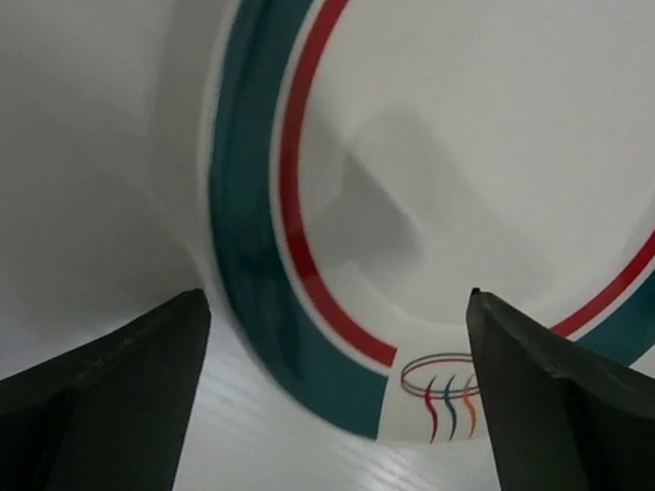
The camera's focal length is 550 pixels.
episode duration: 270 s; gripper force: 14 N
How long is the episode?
270 s
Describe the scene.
A white plate with a teal band and a thin red ring lies on a pale surface. A small drawing with wavy red, blue and orange lines sits in a gap in the band. Two dark gripper fingers reach in from the bottom corners, and soft shadows fall across the plate.
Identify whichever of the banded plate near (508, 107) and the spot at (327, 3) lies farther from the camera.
banded plate near (508, 107)
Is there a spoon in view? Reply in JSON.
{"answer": "no"}
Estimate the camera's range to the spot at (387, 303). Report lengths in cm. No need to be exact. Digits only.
17
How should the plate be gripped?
Gently, by its rim
